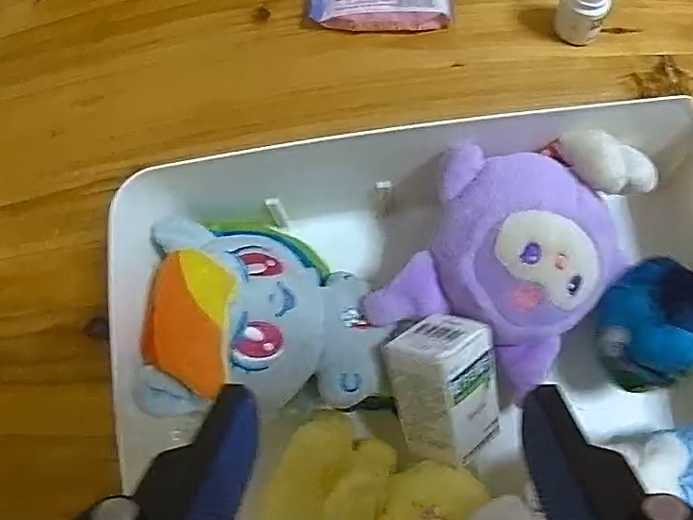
Which has fewer pixel columns between it and the image's left edge: the white pill bottle at pixel 586,5 or the blue pony plush at pixel 242,328?
Answer:
the blue pony plush
If the frame were rotated by one half-turn, where would the white pill bottle at pixel 586,5 sit relative to the pink tissue pack, right or left?
Answer:
left
If a text caption were centered exactly between the blue floral ball and the purple plush at pixel 524,262, on which side of the caption would the purple plush at pixel 524,262 be: left or right?
Answer:
left
In image terms, which way, left or right, should the gripper shift to go from the blue pony plush at pixel 242,328 over to the yellow plush at pixel 383,516?
Answer:
right
A person stands in front of the camera, facing it. Which of their hands, right or left, is nearer to the blue floral ball?
Answer:
left
After a horizontal flip (left swapped with right), which half of the image would the purple plush at pixel 524,262 be in, right or left?
Answer:
left
